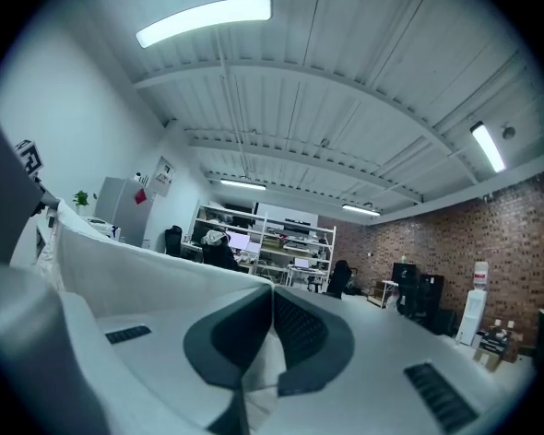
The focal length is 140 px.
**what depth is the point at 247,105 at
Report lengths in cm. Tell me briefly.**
157 cm.

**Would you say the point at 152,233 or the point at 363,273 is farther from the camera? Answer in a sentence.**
That would be the point at 363,273.

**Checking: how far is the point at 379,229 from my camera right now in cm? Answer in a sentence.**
It's 378 cm away.

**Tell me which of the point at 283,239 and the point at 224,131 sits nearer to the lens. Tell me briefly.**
Should be the point at 224,131.

